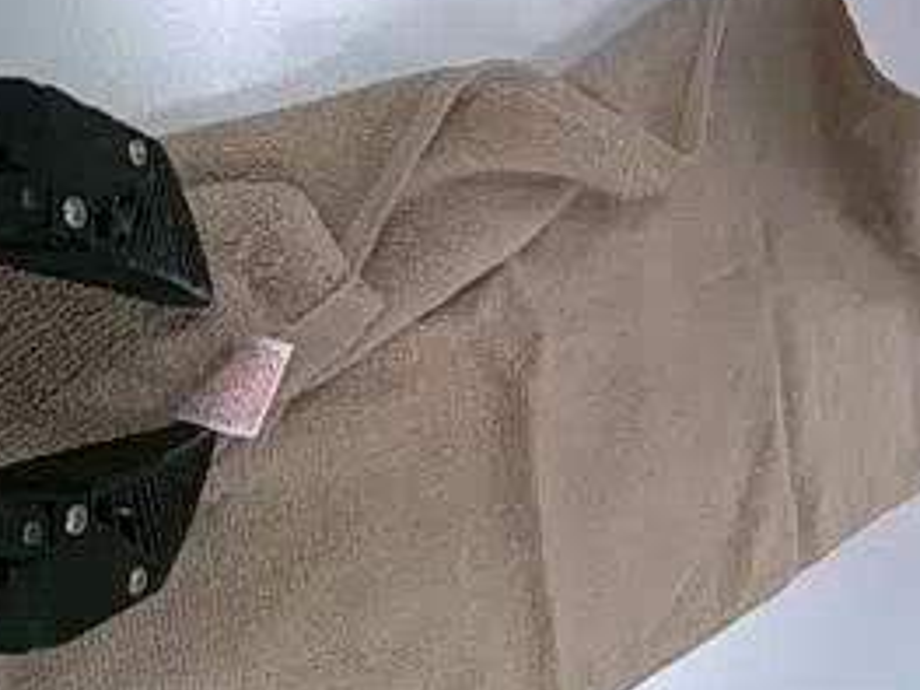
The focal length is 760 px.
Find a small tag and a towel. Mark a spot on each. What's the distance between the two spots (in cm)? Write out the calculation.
Small tag: pixel (229, 408), depth ≈ 22.1 cm
Towel: pixel (599, 271), depth ≈ 33.2 cm
Difference in the image plane ≈ 13.7 cm
Depth difference = 33.2 - 22.1 = 11.1 cm
Total distance = sqrt(difference in the image plane^2 + depth difference^2) = sqrt(13.7^2 + 11.1^2) = 17.6 cm
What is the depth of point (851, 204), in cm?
47.1
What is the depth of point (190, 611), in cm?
22.0
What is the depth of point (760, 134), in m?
0.409
